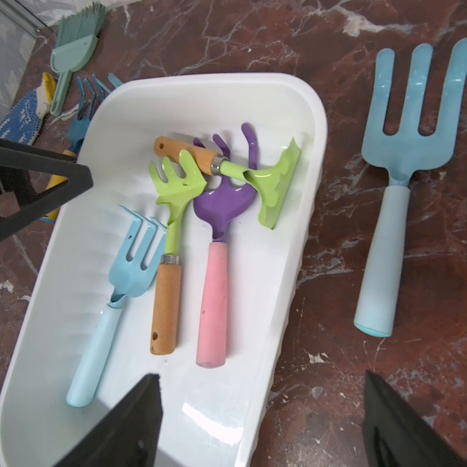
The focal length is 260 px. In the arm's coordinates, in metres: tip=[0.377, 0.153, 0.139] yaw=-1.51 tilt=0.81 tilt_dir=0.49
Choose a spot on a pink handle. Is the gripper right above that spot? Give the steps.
Pink handle: pixel (214, 315)
Where the gripper would land: (325, 343)
Offset right in the image ≈ -0.090 m
Offset up in the image ≈ 0.021 m
Image right, in the arm's axes = (cos(yaw), sin(yaw)) = (cos(-1.51), sin(-1.51)) = (0.061, -0.998)
Image up, in the arm's axes = (-sin(yaw), cos(yaw)) = (0.998, 0.061)
Move = offset right × image right + offset up × image up = -0.090 × (0.061, -0.998) + 0.021 × (0.998, 0.061) = (0.015, 0.091) m
Goal = tip + move = (0.377, 0.153) + (0.015, 0.091) = (0.392, 0.244) m
Distance to move = √(0.015² + 0.091²) = 0.092 m
Lined up (within 0.02 m)? 0.092 ≥ 0.02, so no
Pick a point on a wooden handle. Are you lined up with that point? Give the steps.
Wooden handle: pixel (170, 271)
Where the gripper would land: (325, 343)
Offset right in the image ≈ -0.143 m
Offset up in the image ≈ 0.058 m
Image right, in the arm's axes = (cos(yaw), sin(yaw)) = (cos(-1.51), sin(-1.51)) = (0.061, -0.998)
Image up, in the arm's axes = (-sin(yaw), cos(yaw)) = (0.998, 0.061)
Move = offset right × image right + offset up × image up = -0.143 × (0.061, -0.998) + 0.058 × (0.998, 0.061) = (0.049, 0.146) m
Goal = tip + move = (0.377, 0.153) + (0.049, 0.146) = (0.426, 0.299) m
Distance to move = √(0.049² + 0.146²) = 0.154 m
Lined up (within 0.02 m)? 0.154 ≥ 0.02, so no
